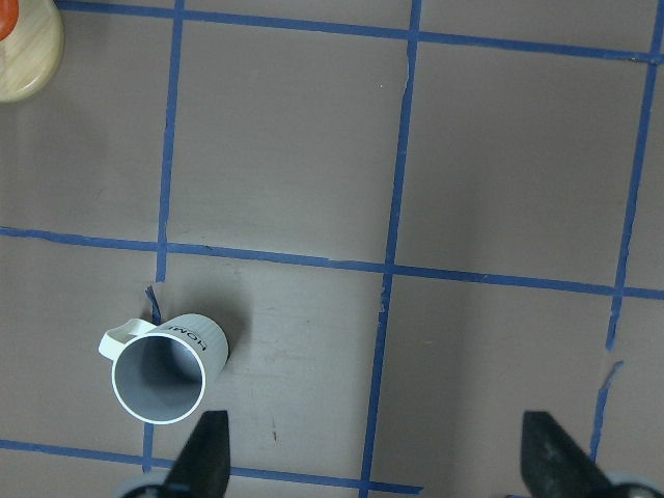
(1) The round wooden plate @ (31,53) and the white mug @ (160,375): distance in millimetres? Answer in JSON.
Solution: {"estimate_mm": 347}
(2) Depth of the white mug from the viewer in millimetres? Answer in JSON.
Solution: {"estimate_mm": 497}
